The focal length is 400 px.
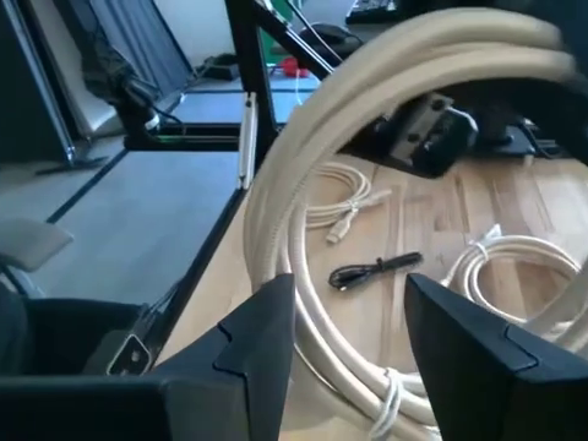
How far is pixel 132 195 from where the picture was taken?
221.2 cm

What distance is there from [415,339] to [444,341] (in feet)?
0.050

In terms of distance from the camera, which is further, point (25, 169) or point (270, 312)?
point (25, 169)

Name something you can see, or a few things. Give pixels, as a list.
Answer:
- coiled cream cable (322,221)

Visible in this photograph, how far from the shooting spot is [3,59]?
7.446ft

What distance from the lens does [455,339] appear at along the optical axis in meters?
0.073

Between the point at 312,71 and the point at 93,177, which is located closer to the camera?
the point at 312,71

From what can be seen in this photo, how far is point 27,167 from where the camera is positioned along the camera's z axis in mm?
2661

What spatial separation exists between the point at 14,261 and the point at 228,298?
451mm

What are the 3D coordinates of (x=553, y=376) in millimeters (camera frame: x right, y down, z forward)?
(37, 22, 54)

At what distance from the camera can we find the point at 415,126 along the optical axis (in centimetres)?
17.2

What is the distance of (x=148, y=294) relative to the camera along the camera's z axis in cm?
160.1

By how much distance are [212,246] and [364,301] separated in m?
0.213

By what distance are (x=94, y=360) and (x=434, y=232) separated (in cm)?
38.9

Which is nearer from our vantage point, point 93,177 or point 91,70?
point 91,70

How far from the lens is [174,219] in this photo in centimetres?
197.0

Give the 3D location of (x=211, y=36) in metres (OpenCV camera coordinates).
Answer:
(-0.701, -1.576, 3.410)

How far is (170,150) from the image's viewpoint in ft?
2.466
